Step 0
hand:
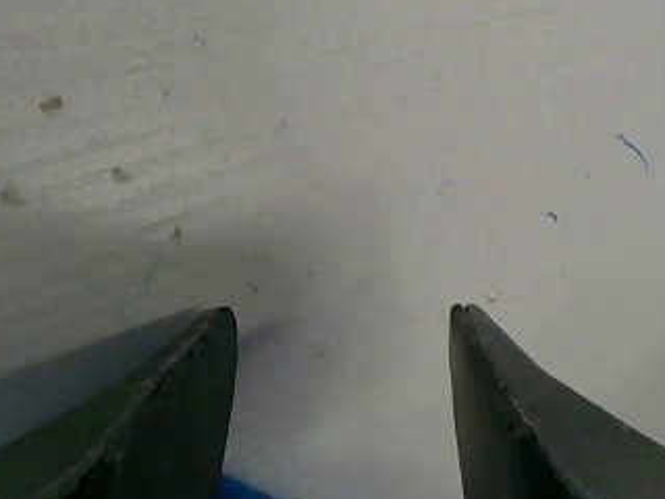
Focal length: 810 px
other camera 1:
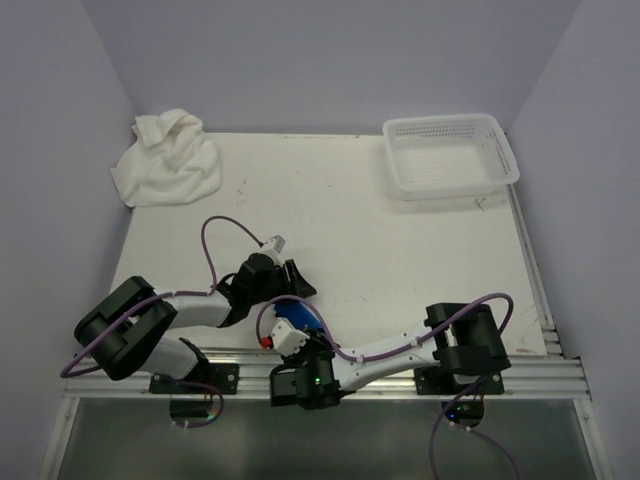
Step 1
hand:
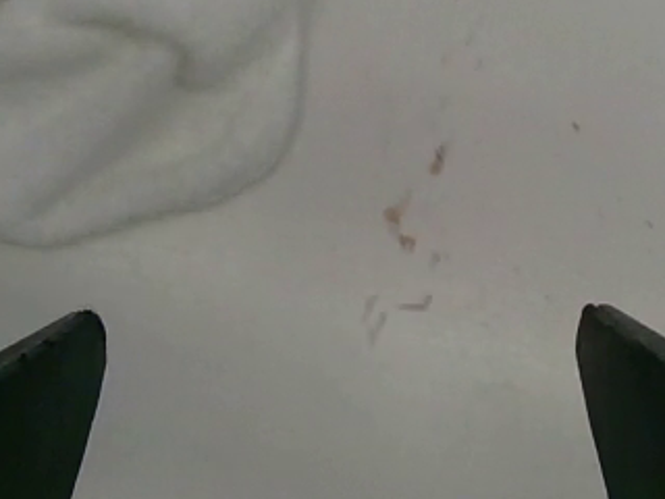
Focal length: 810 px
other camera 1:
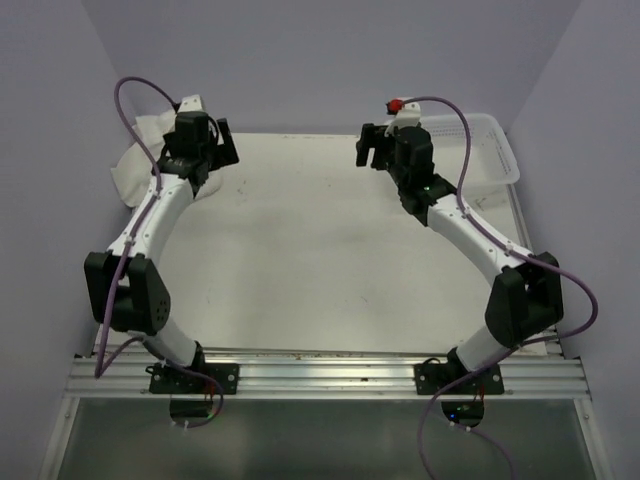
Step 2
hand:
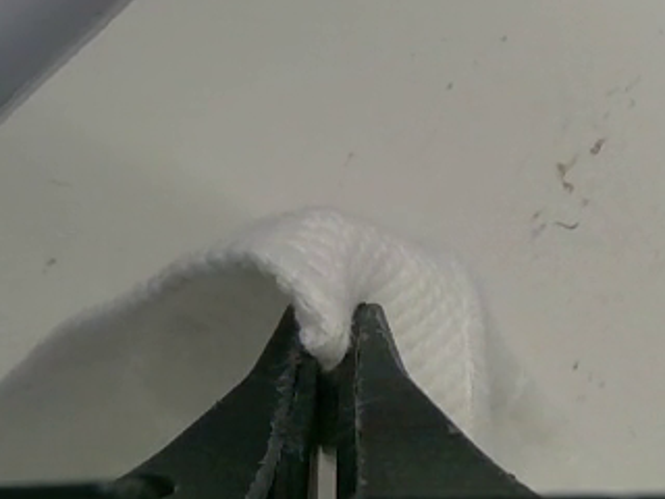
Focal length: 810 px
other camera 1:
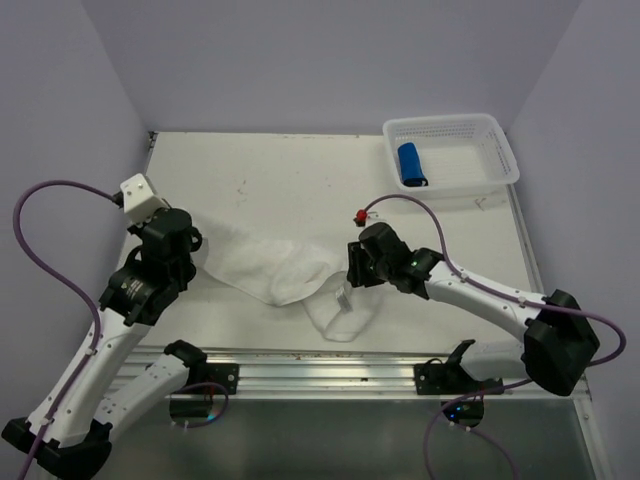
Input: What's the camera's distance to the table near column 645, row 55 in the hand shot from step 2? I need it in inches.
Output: ~22.4 inches
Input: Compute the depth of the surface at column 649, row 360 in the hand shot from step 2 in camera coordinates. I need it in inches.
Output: ~18.7 inches
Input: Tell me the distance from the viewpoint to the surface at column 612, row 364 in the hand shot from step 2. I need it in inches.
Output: ~18.5 inches
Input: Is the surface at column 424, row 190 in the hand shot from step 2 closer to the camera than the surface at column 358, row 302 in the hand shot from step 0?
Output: nope
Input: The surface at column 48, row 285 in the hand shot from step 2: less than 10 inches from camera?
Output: nope
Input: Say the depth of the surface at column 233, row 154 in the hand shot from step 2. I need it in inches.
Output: ~19.3 inches
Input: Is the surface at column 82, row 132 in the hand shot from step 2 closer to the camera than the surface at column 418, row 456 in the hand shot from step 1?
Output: nope
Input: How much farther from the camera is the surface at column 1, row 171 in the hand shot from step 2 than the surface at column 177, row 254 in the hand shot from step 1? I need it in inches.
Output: 4.2 inches
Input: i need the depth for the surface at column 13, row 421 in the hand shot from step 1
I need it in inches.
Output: ~4.5 inches
